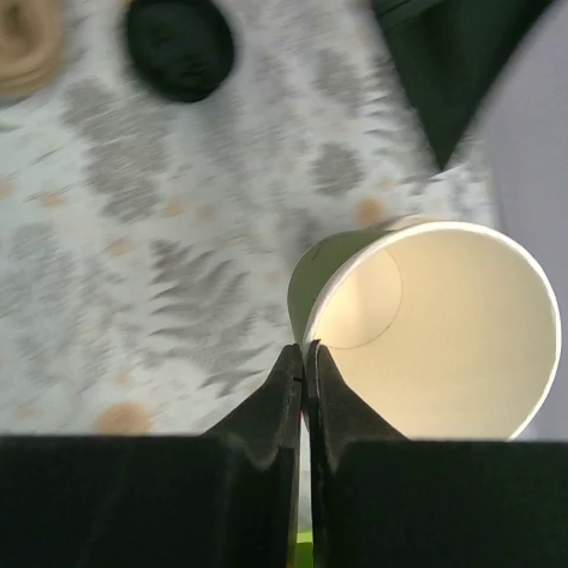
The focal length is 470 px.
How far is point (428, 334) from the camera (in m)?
0.22
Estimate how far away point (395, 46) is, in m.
0.18
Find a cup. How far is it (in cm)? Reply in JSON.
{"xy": [435, 315], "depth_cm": 21.4}
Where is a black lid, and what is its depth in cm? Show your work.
Pixel: (179, 39)
Edge pixels: (129, 51), (233, 51)
Span in pixels = 233 − 129 = 104 px
Physical span ≈ 8.6 cm
Depth = focal length × physical span ÷ span in pixels = 470 × 8.6 ÷ 104 = 38.9 cm
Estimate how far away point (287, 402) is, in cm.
9.6
